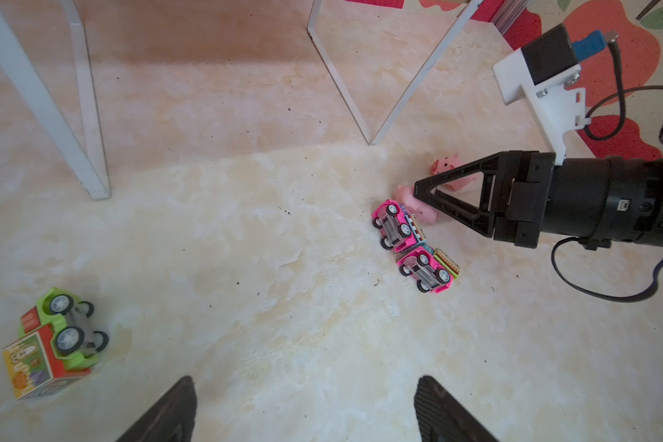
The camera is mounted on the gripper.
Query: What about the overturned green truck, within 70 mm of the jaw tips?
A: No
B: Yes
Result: A
